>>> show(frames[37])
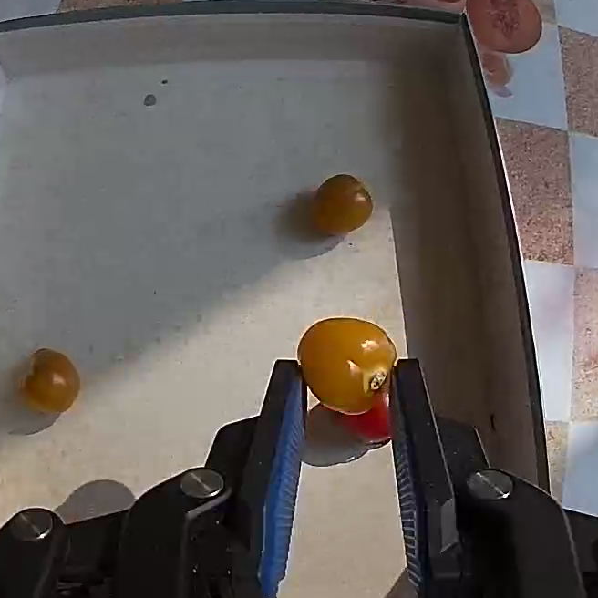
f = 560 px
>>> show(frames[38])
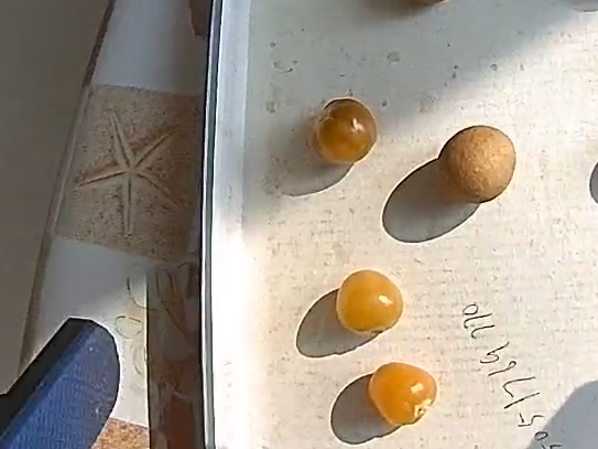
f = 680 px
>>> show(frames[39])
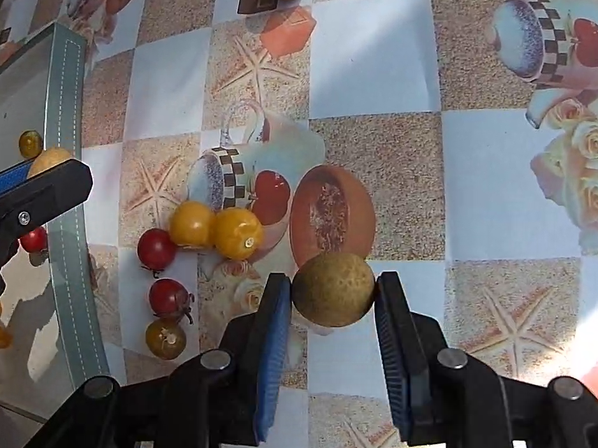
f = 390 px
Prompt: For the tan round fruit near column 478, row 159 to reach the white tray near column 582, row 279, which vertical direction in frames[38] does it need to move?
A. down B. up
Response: A. down

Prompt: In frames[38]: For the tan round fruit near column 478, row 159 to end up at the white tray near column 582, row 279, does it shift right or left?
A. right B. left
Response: A. right

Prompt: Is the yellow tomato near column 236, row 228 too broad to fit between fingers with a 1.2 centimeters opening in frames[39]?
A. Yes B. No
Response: A. Yes

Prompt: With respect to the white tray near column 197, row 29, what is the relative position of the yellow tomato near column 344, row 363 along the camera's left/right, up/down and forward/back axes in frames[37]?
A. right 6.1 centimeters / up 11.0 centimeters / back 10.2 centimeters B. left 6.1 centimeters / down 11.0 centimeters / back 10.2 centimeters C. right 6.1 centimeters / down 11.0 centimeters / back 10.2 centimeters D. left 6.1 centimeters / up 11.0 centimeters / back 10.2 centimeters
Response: C. right 6.1 centimeters / down 11.0 centimeters / back 10.2 centimeters

